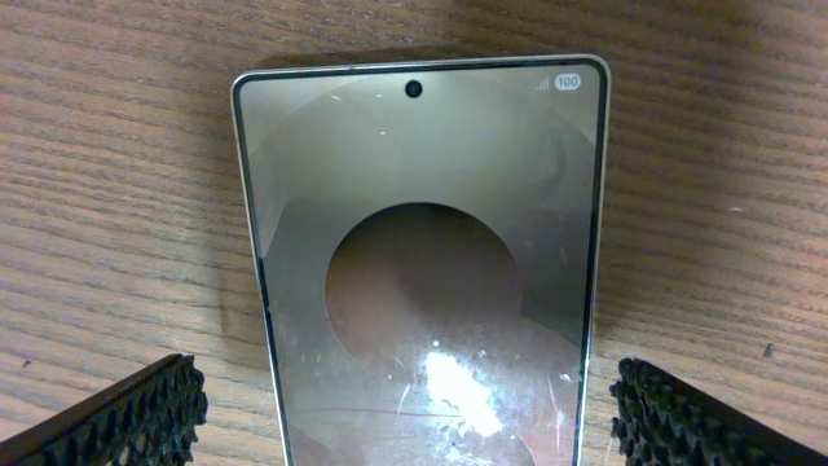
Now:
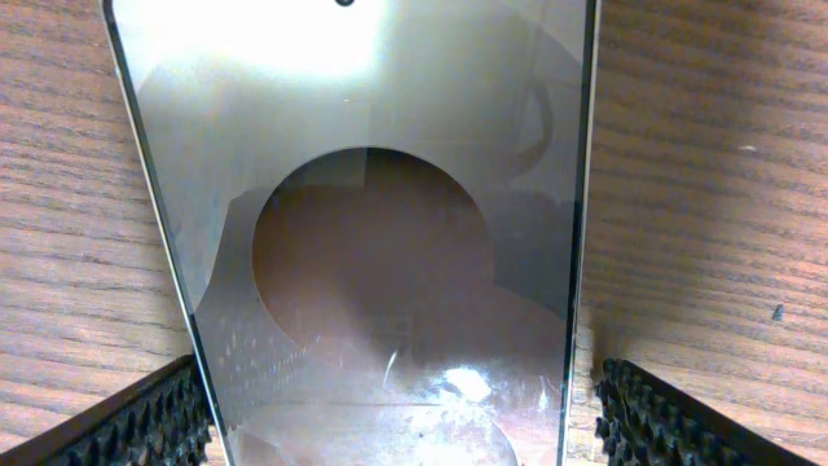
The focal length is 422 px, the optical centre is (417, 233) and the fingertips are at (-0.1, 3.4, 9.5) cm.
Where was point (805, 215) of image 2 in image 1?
[788, 266]
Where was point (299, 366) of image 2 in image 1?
[354, 378]
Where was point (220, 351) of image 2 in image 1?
[290, 362]
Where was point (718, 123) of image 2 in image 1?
[710, 188]
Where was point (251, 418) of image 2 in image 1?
[310, 422]
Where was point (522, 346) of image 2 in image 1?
[542, 370]
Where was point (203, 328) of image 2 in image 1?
[279, 343]
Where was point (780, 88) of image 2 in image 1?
[760, 162]
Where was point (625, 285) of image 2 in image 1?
[632, 320]
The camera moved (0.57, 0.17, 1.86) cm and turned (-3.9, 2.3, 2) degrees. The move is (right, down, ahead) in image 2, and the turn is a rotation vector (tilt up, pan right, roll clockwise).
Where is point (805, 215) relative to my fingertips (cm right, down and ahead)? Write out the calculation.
In image 1: (788, 266)
Lens distortion: small
Without the rotation = (788, 266) rotated by (3.9, -2.3, -2) degrees = (759, 224)
Shift in x = 759 - 805 = -46 px
Pixels from centre = 759 - 417 = 342 px
Depth = (focal length × move right - pixels from centre × move ahead) / shift = (422 × 0.57 - 342 × 1.86) / (-46) = (240.54 - 636.12) / (-46) = -395.58 / (-46) = 8.6 cm
Right of the camera = (x - centre x) × depth / focal length = (805 - 417) × 8.6 / 422 = 7.9 cm
Down from the camera = (y - centre y) × depth / focal length = (215 - 233) × 8.6 / 422 = -0.4 cm
Offset = (right, down, depth) - fingertips = (7.9, -0.4, 8.6) - (-0.1, 3.4, 9.5) = (8.0, -3.8, -0.9) cm
Between the fingers? no
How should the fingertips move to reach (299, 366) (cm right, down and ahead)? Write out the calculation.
In image 1: (354, 378)
Lens distortion: small
Without the rotation = (354, 378) rotated by (3.9, -2.3, -2) degrees = (343, 350)
Shift in x = 343 - 299 = 44 px
Pixels from centre = 343 - 417 = -74 px
Depth = (focal length × move right - pixels from centre × move ahead) / shift = (422 × 0.57 - (-74) × 1.86) / 44 = (240.54 - (-137.64)) / 44 = 378.18 / 44 = 8.6 cm
Right of the camera = (x - centre x) × depth / focal length = (299 - 417) × 8.6 / 422 = -2.4 cm
Down from the camera = (y - centre y) × depth / focal length = (366 - 233) × 8.6 / 422 = 2.7 cm
Offset = (right, down, depth) - fingertips = (-2.4, 2.7, 8.6) - (-0.1, 3.4, 9.5) = (-2.3, -0.7, -0.9) cm
Between the fingers? maybe
